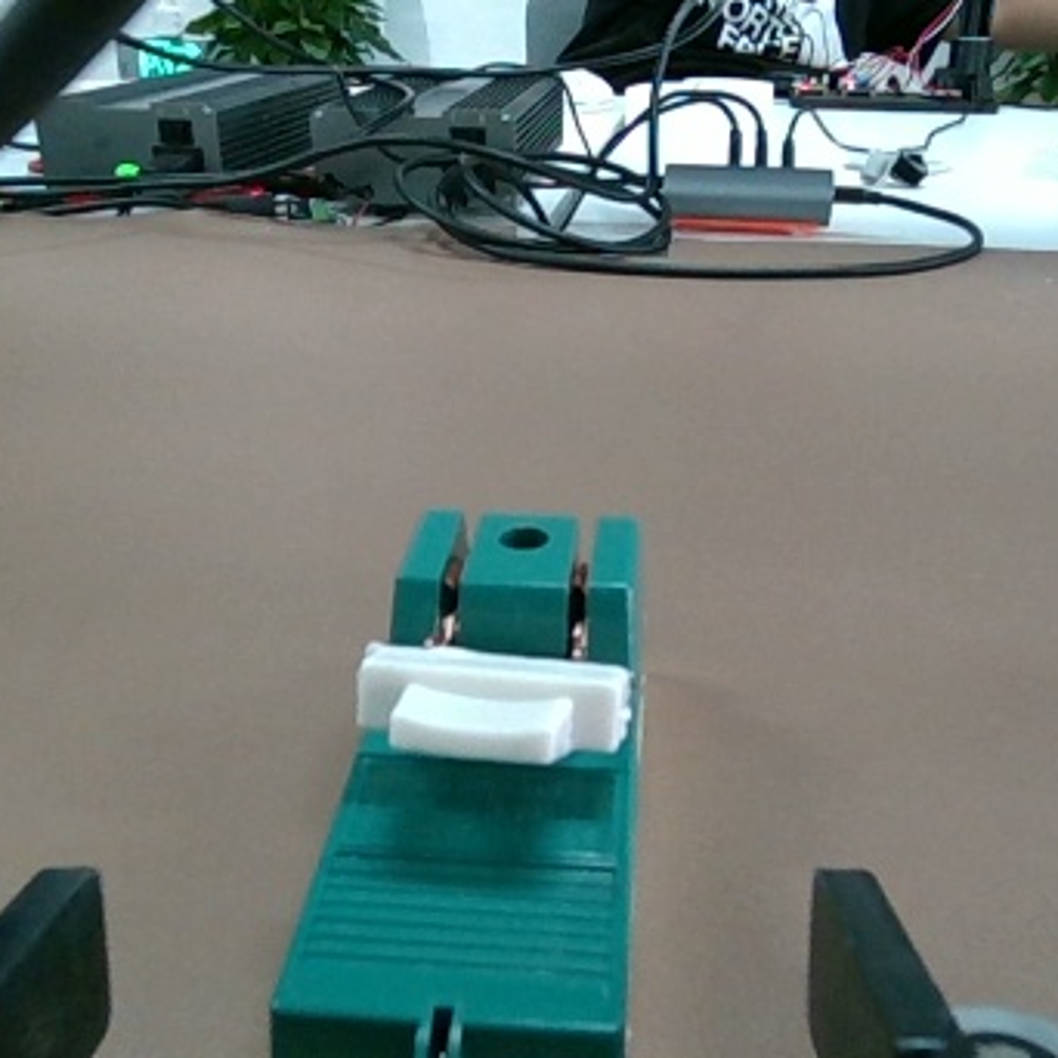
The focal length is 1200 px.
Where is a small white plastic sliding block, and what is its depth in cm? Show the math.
Position in the image: (443, 700)
Edges: (360, 694), (628, 717)
Size in the image = sqrt((628 - 360)^2 + (717 - 694)^2) = 269 px
Real size: about 3.8 cm
Depth = focal length * real size / size in the image = 1200 * 3.8 / 269 = 17.0 cm
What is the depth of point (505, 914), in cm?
15.7
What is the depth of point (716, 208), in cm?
66.6
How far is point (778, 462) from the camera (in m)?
0.367
